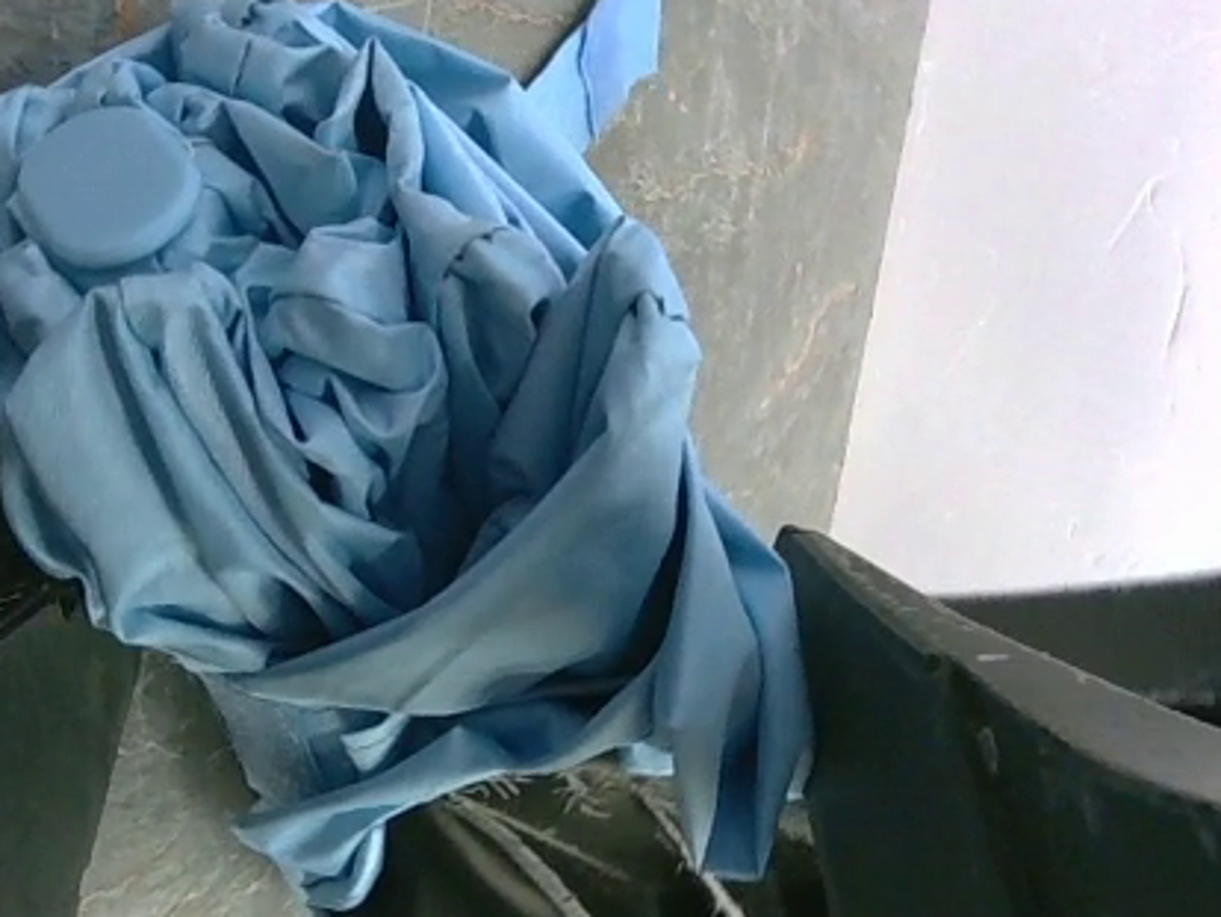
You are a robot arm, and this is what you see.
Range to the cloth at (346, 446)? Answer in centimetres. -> 10.7 cm
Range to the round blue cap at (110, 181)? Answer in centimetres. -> 10.6 cm
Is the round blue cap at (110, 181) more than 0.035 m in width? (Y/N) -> N
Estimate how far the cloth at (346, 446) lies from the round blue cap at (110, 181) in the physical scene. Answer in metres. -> 0.033 m
